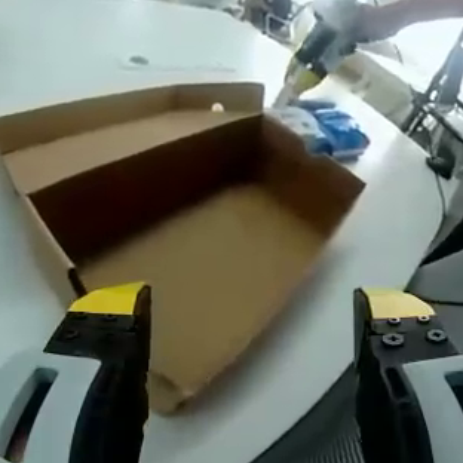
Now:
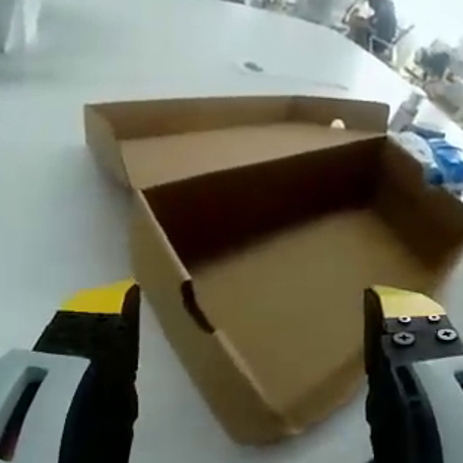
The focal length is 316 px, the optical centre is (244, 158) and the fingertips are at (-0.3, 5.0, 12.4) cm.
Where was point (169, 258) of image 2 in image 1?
[56, 253]
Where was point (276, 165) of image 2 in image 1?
[156, 154]
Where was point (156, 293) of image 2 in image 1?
[60, 287]
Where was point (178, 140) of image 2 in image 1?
[63, 143]
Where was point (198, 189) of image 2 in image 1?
[80, 186]
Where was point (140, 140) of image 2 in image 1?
[26, 149]
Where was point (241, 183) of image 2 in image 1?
[123, 175]
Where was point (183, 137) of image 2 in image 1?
[67, 140]
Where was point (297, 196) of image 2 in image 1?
[180, 180]
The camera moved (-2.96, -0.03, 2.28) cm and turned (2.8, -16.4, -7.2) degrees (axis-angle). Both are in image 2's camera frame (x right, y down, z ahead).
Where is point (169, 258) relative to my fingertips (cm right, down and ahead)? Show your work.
Match in image 1: (56, 253)
Lens distortion: too large to triangulate
Depth ≈ 14.6 cm
Right of the camera ≈ -3.7 cm
Down from the camera ≈ 4.9 cm
From the fingertips = (right, down, depth) - fingertips = (-3.7, 4.9, 14.6) - (-0.3, 5.0, 12.4) = (-3.4, -0.1, 2.2) cm
Between the fingers? no
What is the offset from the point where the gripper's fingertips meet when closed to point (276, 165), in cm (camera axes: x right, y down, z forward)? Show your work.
Match in image 1: (156, 154)
Lens distortion: too large to triangulate
Depth ≈ 24.8 cm
Right of the camera = (x - centre x) * depth / focal length = (276 - 244) * 24.8 / 316 = 2.5 cm
Down from the camera = (y - centre y) * depth / focal length = (165 - 158) * 24.8 / 316 = 0.5 cm
From the fingertips = (right, down, depth) - fingertips = (2.5, 0.5, 24.8) - (-0.3, 5.0, 12.4) = (2.8, -4.5, 12.4) cm
Between the fingers? no
